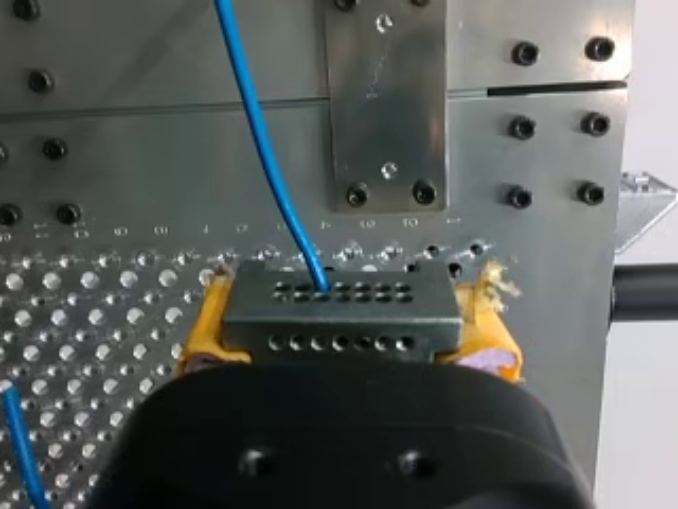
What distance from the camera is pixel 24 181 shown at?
0.305 metres

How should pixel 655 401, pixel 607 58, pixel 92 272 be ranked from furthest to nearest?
pixel 655 401 > pixel 92 272 > pixel 607 58

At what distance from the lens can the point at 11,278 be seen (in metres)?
0.325

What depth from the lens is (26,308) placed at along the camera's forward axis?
32.8 centimetres

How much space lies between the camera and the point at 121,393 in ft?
1.113

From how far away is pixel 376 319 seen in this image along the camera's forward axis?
0.364 feet

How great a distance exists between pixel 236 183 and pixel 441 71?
0.105 m

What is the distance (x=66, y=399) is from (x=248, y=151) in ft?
0.567

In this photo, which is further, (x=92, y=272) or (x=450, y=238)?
(x=92, y=272)

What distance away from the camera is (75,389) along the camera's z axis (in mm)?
344

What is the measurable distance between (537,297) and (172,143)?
18.5 cm

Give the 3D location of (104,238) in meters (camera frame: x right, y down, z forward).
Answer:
(-0.115, -0.008, 0.311)

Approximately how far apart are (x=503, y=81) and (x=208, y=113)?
0.426ft

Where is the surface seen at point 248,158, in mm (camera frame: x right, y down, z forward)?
(-41, -44, 292)

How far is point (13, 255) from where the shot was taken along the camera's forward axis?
1.046ft

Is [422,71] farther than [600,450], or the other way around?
[600,450]

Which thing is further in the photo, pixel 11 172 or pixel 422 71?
pixel 11 172

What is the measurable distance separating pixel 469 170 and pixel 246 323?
193mm

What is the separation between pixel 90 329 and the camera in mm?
328

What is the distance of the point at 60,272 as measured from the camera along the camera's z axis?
12.57 inches

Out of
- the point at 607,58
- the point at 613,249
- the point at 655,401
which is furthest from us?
the point at 655,401

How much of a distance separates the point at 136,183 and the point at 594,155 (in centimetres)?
20.8

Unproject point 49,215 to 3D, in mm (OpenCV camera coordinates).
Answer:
(-141, -19, 310)
